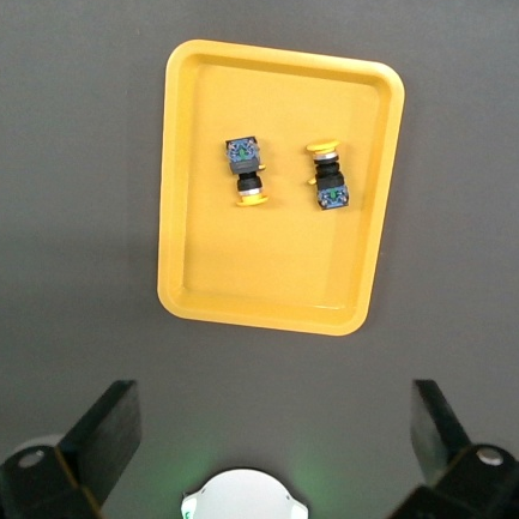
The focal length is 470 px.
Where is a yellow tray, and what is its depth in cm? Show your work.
Position in the image: (278, 264)
Endpoints: (256, 325), (289, 51)
Span in pixels = √((289 - 256)² + (325 - 51)²) = 276 px
Physical span ≈ 33.3 cm
Depth = focal length × physical span / span in pixels = 470 × 33.3 / 276 = 56.7 cm
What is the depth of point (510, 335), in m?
0.62
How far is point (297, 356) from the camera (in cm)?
63.6
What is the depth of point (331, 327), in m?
0.60
